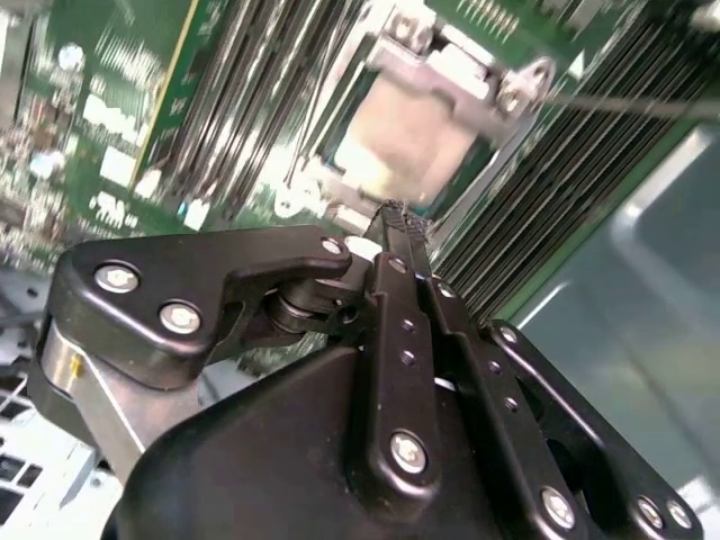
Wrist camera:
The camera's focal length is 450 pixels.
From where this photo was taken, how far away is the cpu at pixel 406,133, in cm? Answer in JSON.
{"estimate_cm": 16.4}
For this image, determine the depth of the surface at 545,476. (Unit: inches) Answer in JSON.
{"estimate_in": 2.7}
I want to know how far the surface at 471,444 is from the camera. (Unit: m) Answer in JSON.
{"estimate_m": 0.080}
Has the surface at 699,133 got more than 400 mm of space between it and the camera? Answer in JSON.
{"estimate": false}
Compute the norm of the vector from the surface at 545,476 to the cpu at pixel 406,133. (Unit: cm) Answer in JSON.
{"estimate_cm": 12.6}
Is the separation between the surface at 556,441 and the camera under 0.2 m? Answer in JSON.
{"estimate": true}
